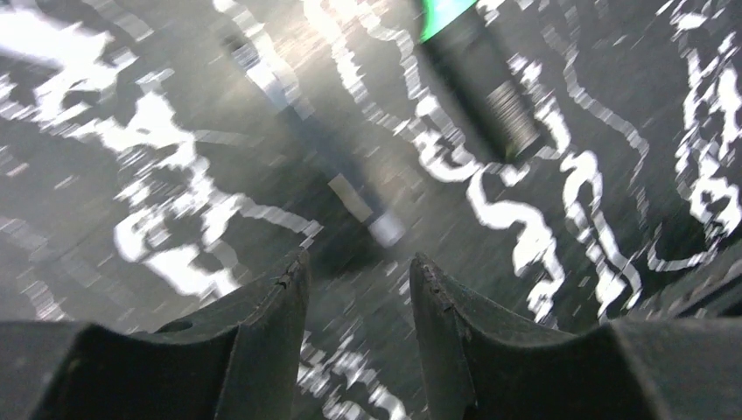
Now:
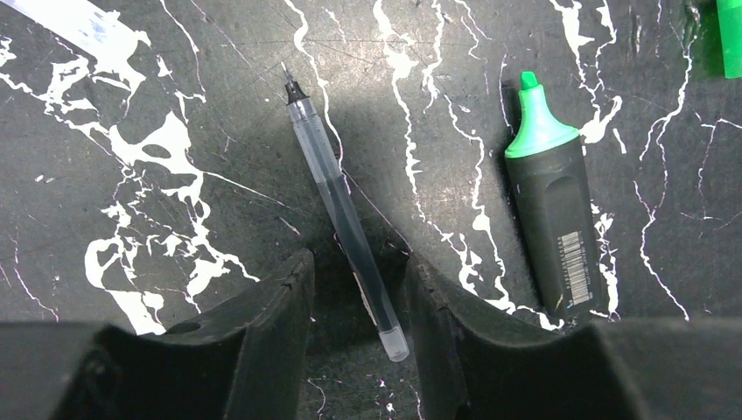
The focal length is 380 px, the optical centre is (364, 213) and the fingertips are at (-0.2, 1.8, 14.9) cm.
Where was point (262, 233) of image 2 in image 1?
[253, 168]
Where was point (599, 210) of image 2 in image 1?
[524, 62]
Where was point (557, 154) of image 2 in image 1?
[461, 22]
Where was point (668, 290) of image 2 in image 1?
[611, 111]
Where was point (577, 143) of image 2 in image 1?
[475, 9]
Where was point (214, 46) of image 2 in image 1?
[165, 25]
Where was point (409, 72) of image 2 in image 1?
out of view
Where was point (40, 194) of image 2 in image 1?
[61, 200]
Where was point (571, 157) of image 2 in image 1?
[474, 21]
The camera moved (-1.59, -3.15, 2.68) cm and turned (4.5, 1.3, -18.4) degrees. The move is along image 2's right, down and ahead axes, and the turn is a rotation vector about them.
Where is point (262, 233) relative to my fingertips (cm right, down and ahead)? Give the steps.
Same point in image 1: (253, 168)
Lens distortion: small
With the camera's turn undone = (253, 168) rotated by (-4.5, -1.3, 18.4) degrees = (260, 163)
Parallax in y = 163 − 233 = -70 px
Pixels from centre = 163 − 213 = -50 px
Depth = (focal length × move down − pixels from centre × move ahead) / parallax = (380 × (-3.15) − (-50) × 2.68) / (-70) = (-1197 − (-134)) / (-70) = -1063 / (-70) = 15.2 cm
Right of the camera = (x − centre x) × depth / focal length = (262 − 364) × 15.2 / 380 = -4.1 cm
Down from the camera = (y − centre y) × depth / focal length = (233 − 213) × 15.2 / 380 = 0.8 cm
From the fingertips = (right, down, depth) − fingertips = (-4.1, 0.8, 15.2) − (-0.2, 1.8, 14.9) = (-3.9, -1.0, 0.3) cm
Between the fingers? maybe
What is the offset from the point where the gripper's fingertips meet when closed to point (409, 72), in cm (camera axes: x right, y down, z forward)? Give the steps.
Same point in image 1: out of view, so can't triangulate
Depth by eye ≈ 13.7 cm
Right of the camera = (x − centre x) × depth / focal length = (409 − 364) × 13.7 / 380 = 1.6 cm
Down from the camera = (y − centre y) × depth / focal length = (72 − 213) × 13.7 / 380 = -5.1 cm
From the fingertips = (right, down, depth) − fingertips = (1.6, -5.1, 13.7) − (-0.2, 1.8, 14.9) = (1.8, -6.9, -1.2) cm
Between the fingers? no
